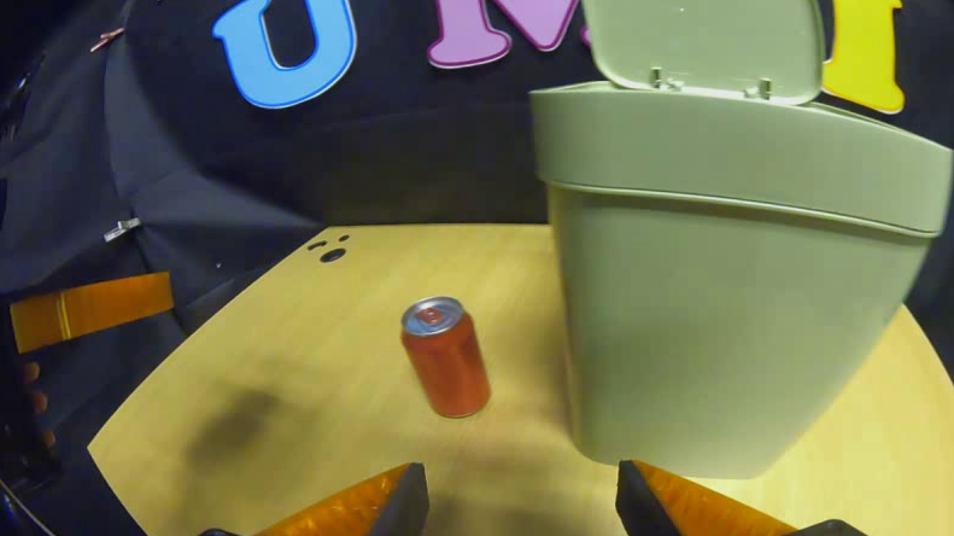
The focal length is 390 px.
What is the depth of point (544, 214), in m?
0.635
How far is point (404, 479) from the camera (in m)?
0.127
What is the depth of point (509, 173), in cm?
56.8
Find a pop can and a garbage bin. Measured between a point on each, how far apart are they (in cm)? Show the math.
Pop can: at (445, 356), depth: about 30.0 cm
Garbage bin: at (709, 285), depth: about 15.1 cm
Difference across the image: about 14.8 cm
Depth difference = 30.0 - 15.1 = 14.9 cm
Total distance = sqrt(difference across the image^2 + depth difference^2) = sqrt(14.8^2 + 14.9^2) = 21.0 cm
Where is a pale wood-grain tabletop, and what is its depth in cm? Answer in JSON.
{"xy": [323, 395], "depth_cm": 39.0}
